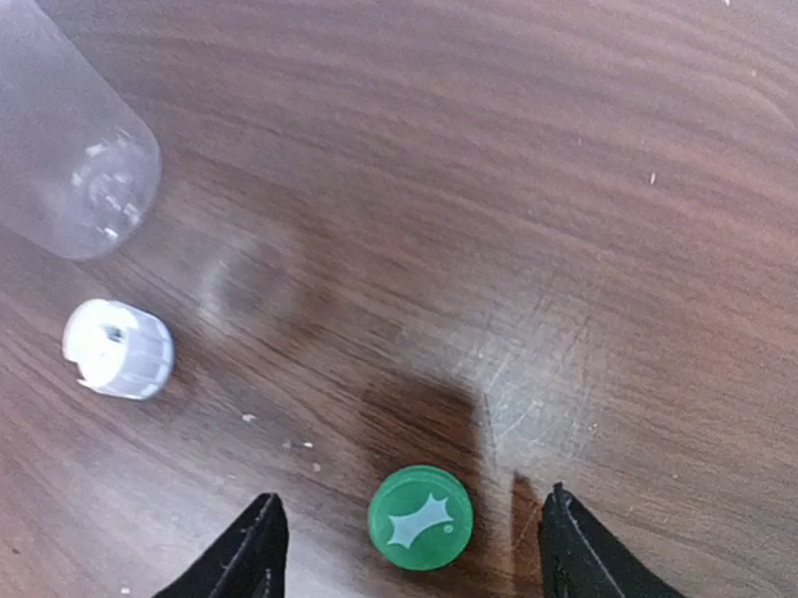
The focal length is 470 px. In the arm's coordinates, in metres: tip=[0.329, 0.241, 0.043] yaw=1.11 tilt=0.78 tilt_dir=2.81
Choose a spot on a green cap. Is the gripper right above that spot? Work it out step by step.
Green cap: pixel (420, 516)
Where the gripper would land: (424, 505)
Gap right in the picture ≈ -0.002 m
Gap up in the picture ≈ -0.003 m
Picture right, in the arm's axes = (cos(yaw), sin(yaw)) = (cos(1.11), sin(1.11)) = (0.445, 0.896)
Picture up, in the arm's axes = (-sin(yaw), cos(yaw)) = (-0.896, 0.445)
Move = gap right · picture right + gap up · picture up = -0.002 · (0.445, 0.896) + (-0.003) · (-0.896, 0.445) = (0.002, -0.003) m
Target = tip + move = (0.329, 0.241) + (0.002, -0.003) = (0.331, 0.238) m
Length of the move = √(0.002² + (-0.003)²) = 0.004 m
Lined up (within 0.02 m)? 0.004 < 0.02, so yes
